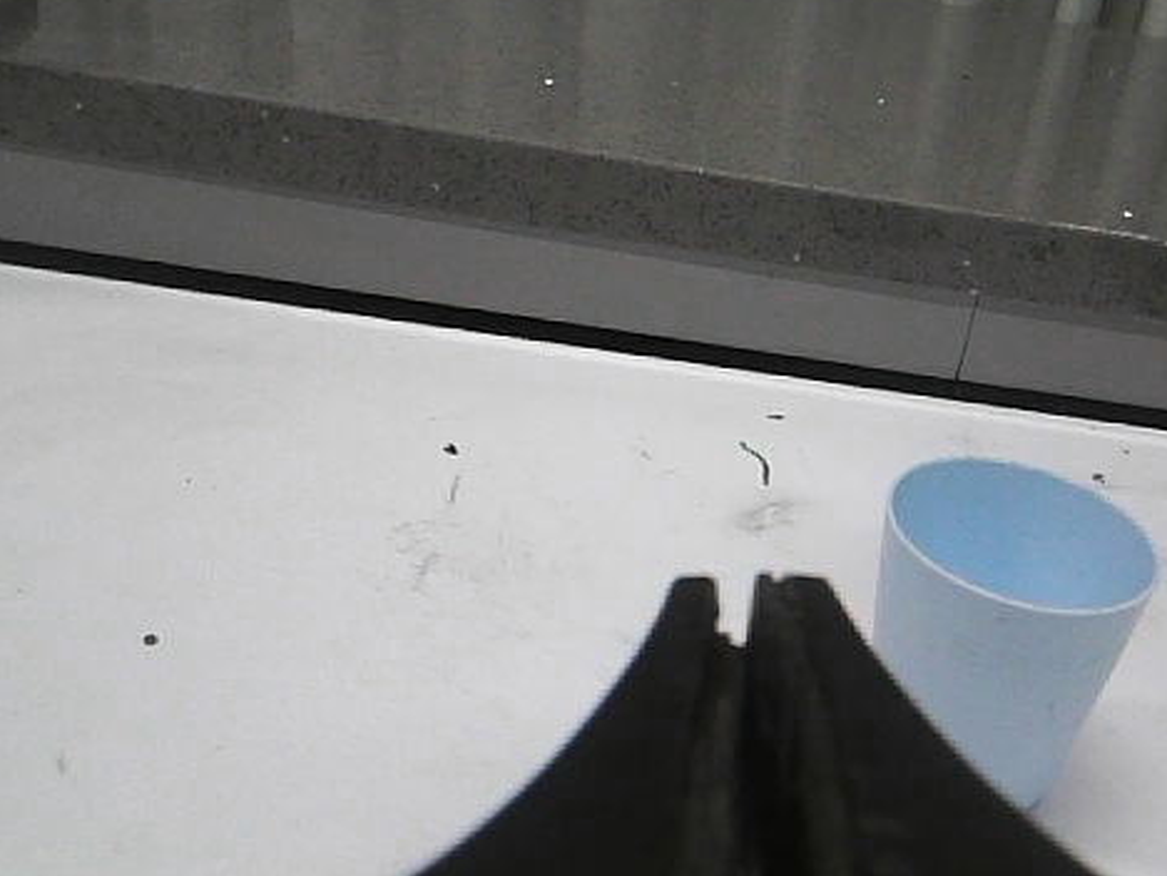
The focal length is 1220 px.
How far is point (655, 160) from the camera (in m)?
0.549
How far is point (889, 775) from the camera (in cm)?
8.3
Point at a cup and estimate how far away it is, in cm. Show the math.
Pixel: (1013, 620)
Edge pixels: (880, 561), (1107, 674)
Apparent size = sqrt((1107 - 880)**2 + (674 - 561)**2) = 254 px
True size ~ 6.6 cm
Distance from the camera = focal length * true size / apparent size = 1220 * 6.6 / 254 = 31.7 cm
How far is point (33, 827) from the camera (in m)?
0.300
